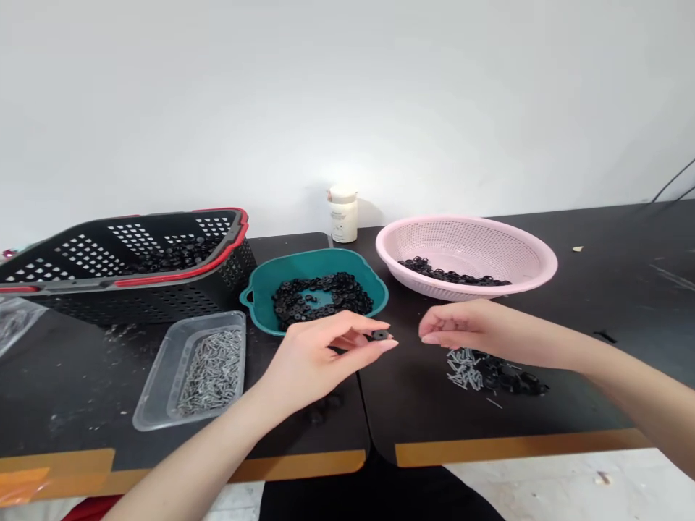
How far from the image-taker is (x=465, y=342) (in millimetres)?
235

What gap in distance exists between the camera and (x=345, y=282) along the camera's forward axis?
0.457 metres

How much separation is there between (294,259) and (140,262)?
0.358 m

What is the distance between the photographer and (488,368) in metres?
0.329

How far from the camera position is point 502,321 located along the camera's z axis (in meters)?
0.216

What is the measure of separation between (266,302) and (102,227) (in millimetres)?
414

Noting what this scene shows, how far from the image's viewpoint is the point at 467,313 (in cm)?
23.3

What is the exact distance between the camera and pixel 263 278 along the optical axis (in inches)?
16.32

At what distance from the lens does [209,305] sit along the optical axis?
37.2 cm

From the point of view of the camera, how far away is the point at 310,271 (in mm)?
476

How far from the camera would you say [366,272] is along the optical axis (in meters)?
0.424

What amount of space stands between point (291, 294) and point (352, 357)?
285mm

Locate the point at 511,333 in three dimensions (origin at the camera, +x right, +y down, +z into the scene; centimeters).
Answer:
(13.7, 8.1, 21.0)

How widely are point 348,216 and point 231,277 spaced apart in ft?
1.043

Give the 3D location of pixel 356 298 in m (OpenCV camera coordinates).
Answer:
(0.015, 0.089, 0.412)

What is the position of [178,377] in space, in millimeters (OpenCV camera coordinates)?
(-236, 218, 302)
